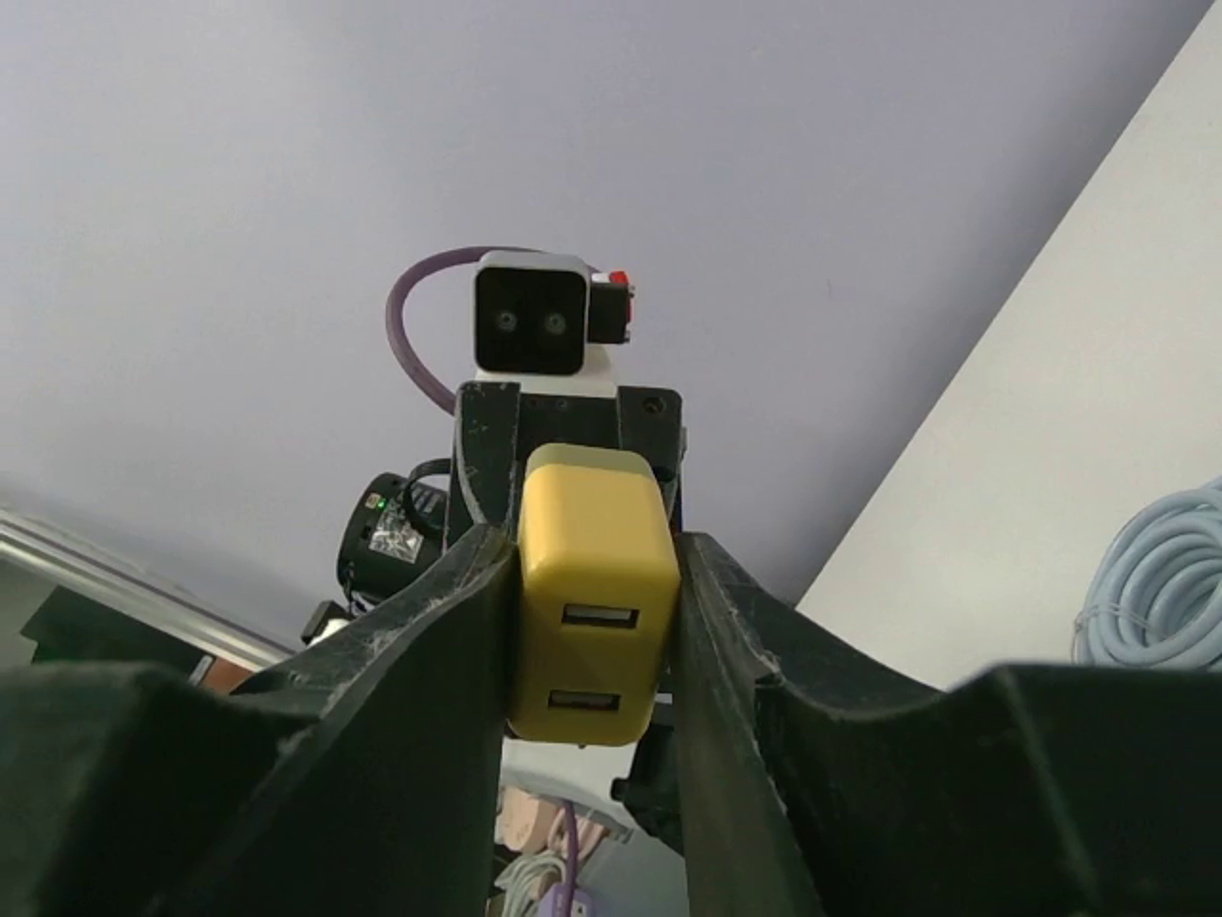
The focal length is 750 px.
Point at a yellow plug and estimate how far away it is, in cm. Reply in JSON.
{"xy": [600, 564], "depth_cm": 11.8}
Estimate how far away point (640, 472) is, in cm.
14.6
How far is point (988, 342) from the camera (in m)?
0.622
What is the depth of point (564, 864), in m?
0.811
